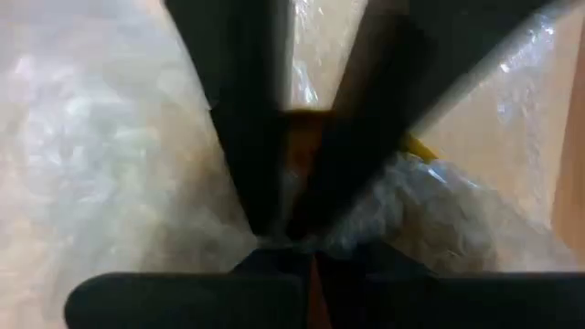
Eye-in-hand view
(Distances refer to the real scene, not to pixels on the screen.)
- What's the spatial distance between point <582, 111> and point <387, 314>? Round it.
- Roughly 8 inches.
- What's the spatial distance between point <366, 255> and point <94, 291>? Round it.
- Roughly 2 inches.
- What's the spatial distance between point <227, 302> and point <275, 264>? Round it.
- Roughly 1 inch.
- Point <582, 111> or point <275, 264>: which one is farther away from the camera?
- Point <582, 111>.
